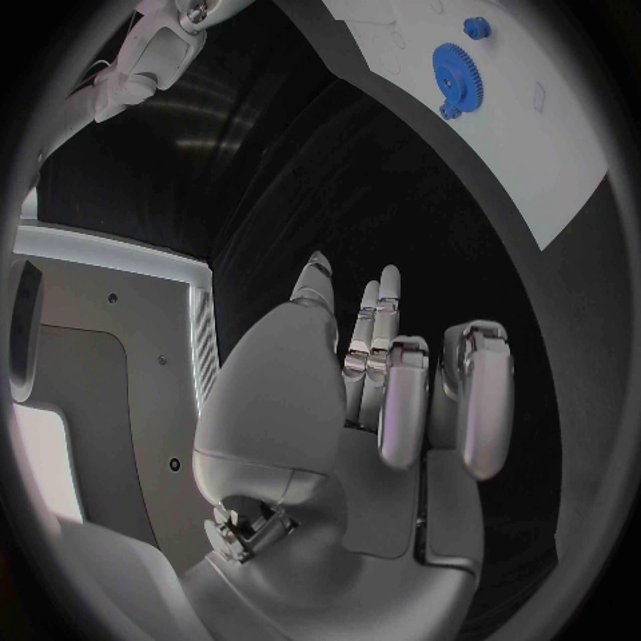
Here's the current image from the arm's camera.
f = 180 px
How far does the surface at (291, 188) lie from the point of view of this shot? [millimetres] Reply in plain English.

Approximately 880 mm.

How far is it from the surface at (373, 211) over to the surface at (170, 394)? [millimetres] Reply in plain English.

Roughly 1650 mm.

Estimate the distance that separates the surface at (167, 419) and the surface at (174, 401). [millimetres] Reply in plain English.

Roughly 132 mm.

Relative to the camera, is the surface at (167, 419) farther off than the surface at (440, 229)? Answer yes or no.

Yes

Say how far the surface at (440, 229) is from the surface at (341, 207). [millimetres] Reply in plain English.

Roughly 385 mm.

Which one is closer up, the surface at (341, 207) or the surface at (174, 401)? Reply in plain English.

The surface at (341, 207), by the look of it.

